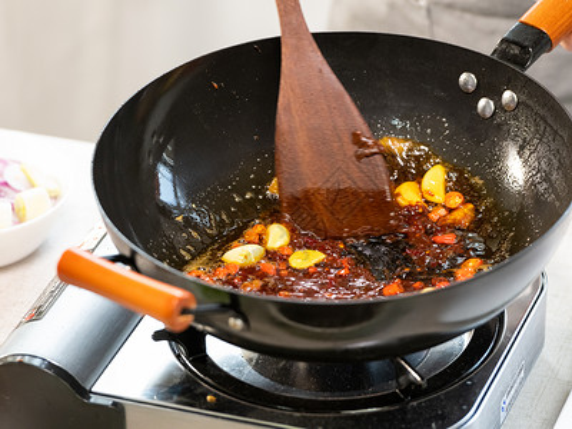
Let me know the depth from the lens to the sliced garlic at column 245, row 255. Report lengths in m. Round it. Close to 0.91 metres.
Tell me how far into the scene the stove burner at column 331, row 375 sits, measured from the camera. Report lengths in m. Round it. I'd estimate 0.83 metres.
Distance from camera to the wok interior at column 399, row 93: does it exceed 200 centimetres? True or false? False.
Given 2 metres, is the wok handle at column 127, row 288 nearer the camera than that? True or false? True.
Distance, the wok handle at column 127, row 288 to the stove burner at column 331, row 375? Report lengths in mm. They're about 165 millimetres apart.
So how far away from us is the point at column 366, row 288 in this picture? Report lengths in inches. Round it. The camera is 34 inches from the point at column 366, row 288.
